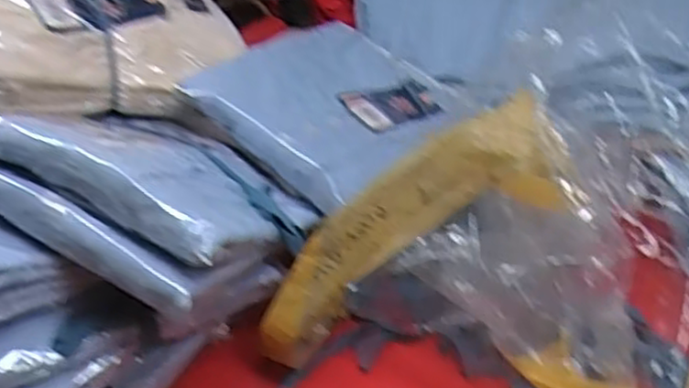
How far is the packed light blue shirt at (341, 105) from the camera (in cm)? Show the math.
Endpoints: (178, 88), (468, 107)
Actual size ≈ 27.5 cm
Size in the image = √((468 - 178)² + (107 - 88)²) = 291 px
Focal length ≈ 730 px
Distance = focal length × actual size / size in the image = 730 × 27.5 / 291 = 69.0 cm
